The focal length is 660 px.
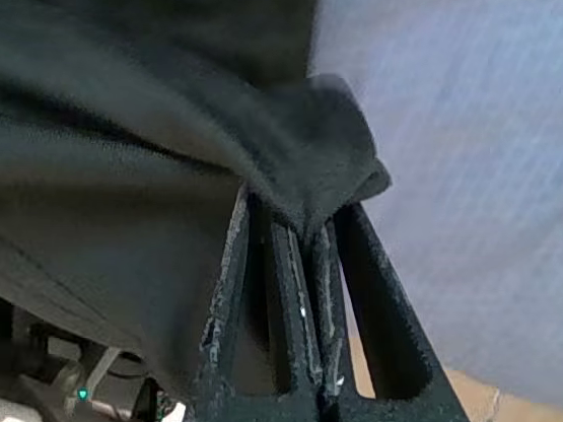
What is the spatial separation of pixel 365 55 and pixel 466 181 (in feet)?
0.256

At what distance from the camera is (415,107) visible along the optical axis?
0.302 metres

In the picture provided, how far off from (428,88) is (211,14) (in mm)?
106

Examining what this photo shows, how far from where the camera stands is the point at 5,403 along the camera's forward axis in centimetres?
38.9

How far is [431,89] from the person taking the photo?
0.984ft

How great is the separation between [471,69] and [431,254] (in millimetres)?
90

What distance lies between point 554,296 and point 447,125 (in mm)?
108

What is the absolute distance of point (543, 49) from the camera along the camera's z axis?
0.982 ft

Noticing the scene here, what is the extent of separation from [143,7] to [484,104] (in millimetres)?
160

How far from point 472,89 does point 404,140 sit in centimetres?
3.8

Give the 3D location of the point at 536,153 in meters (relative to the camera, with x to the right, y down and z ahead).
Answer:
(0.119, -0.027, 0.316)

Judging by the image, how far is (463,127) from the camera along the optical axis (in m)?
0.308

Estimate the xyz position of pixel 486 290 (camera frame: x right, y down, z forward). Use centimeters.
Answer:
(10.1, 3.9, 33.6)

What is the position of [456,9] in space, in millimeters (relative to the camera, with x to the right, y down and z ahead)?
(76, -88, 289)

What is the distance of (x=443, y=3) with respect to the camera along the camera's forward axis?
0.287 metres

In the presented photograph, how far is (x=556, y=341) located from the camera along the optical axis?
1.150ft

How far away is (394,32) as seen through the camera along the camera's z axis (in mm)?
289

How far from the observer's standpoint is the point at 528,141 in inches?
12.34
